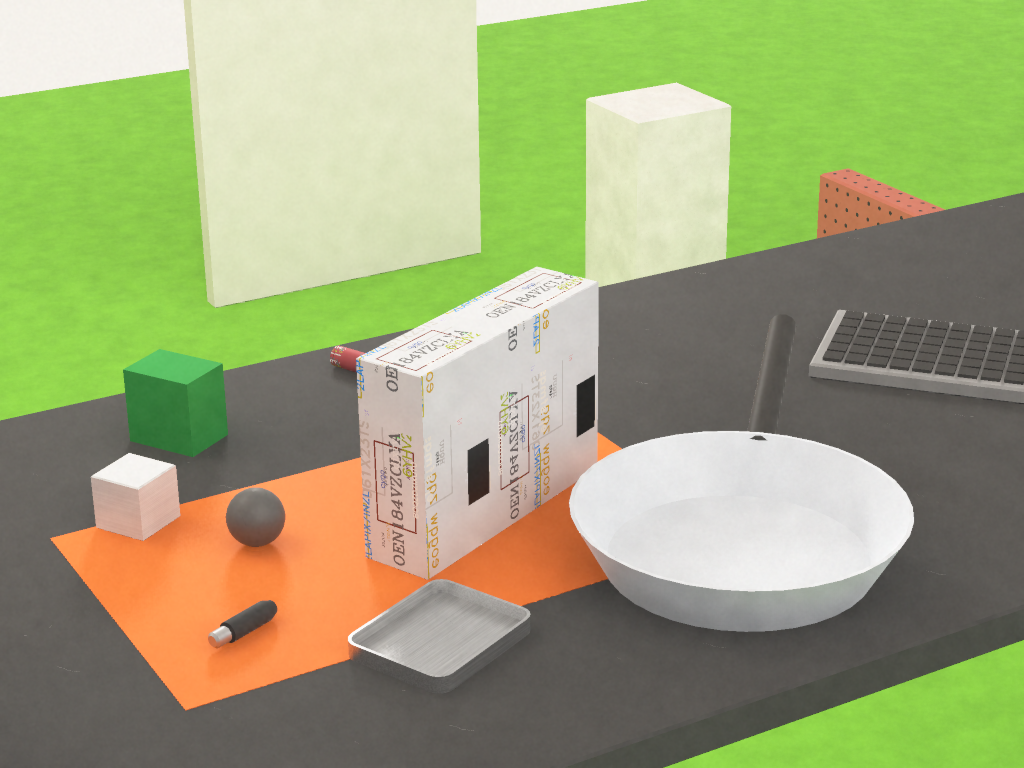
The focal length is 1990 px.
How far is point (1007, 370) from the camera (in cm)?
167.5
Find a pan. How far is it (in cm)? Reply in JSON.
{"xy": [742, 519], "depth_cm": 146.6}
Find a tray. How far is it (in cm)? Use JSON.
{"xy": [439, 635], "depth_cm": 132.5}
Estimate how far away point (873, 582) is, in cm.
135.6
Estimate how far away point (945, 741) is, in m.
2.828
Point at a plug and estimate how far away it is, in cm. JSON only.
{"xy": [243, 623], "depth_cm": 132.4}
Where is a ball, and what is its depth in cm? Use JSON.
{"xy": [255, 517], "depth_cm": 141.9}
